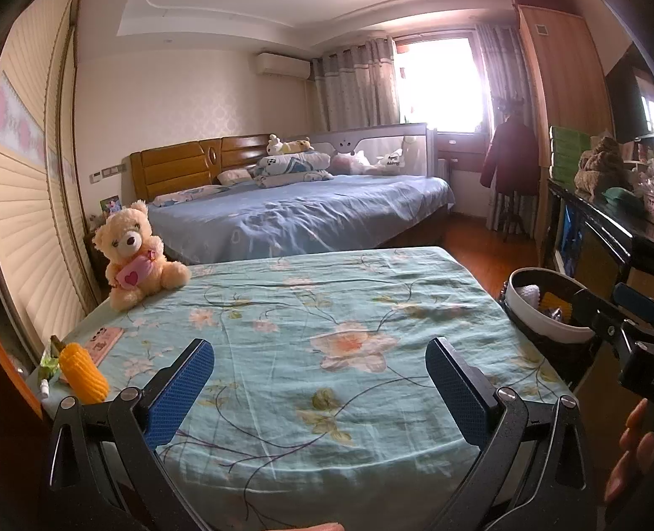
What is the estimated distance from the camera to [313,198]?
977mm

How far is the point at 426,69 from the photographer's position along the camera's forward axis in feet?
7.326

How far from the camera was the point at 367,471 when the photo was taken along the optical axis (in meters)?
0.163

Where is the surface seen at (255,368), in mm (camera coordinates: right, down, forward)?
(-86, 126, 290)

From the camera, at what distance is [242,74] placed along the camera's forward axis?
243.7cm

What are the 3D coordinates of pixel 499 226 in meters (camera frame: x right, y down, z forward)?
(1.752, -0.396, 2.187)

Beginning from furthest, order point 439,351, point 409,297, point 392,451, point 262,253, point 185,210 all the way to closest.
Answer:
point 185,210 > point 262,253 > point 409,297 > point 392,451 > point 439,351

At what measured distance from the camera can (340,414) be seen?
0.224 m

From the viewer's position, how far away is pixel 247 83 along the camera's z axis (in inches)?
99.43

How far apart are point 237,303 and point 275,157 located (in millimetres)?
1754

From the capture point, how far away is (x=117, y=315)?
0.399 m

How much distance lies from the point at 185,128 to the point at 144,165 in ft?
2.011

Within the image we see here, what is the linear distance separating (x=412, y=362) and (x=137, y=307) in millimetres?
515

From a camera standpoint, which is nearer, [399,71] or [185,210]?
[185,210]

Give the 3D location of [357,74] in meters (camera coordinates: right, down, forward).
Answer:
(0.405, -2.401, 2.609)

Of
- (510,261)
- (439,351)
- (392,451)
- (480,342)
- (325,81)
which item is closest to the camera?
(439,351)

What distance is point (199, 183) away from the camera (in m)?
2.361

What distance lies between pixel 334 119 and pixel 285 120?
65.5 centimetres

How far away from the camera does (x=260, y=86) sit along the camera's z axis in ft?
8.773

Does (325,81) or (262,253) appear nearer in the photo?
(262,253)

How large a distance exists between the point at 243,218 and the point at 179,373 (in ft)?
2.415

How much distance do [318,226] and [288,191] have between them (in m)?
0.707

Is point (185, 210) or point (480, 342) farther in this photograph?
point (185, 210)
